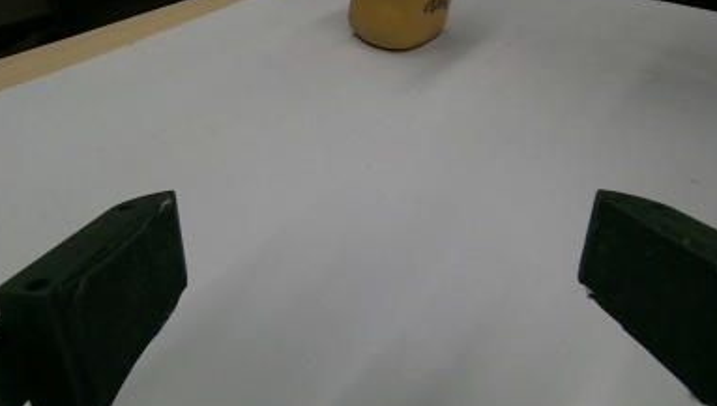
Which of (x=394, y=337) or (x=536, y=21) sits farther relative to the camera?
(x=536, y=21)

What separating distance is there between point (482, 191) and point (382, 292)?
83 mm

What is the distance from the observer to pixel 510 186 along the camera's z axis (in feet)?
0.717

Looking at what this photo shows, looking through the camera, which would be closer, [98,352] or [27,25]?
[98,352]

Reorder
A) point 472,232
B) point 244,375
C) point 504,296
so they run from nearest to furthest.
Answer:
point 244,375, point 504,296, point 472,232

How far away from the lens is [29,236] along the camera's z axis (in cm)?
18.5

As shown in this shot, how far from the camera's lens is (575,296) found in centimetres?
17.3

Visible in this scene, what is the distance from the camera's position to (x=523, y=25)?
1.191 ft

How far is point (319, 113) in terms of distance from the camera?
0.260 m

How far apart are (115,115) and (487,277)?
0.788 feet

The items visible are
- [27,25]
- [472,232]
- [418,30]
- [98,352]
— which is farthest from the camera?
[27,25]

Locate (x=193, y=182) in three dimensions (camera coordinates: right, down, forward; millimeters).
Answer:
(-87, -11, 214)

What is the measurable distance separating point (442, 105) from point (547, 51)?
0.129 metres

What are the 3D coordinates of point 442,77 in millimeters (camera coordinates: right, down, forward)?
(61, -91, 296)

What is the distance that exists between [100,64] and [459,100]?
0.861ft

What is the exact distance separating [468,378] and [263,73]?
0.786 feet

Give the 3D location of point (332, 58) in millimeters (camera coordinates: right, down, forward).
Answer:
(-20, -110, 310)

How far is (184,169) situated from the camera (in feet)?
0.722

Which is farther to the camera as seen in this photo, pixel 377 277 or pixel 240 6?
pixel 240 6

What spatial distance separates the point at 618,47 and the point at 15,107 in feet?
1.475

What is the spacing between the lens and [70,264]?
0.212 feet

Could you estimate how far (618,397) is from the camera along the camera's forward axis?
144mm

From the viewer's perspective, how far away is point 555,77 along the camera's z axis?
301 mm
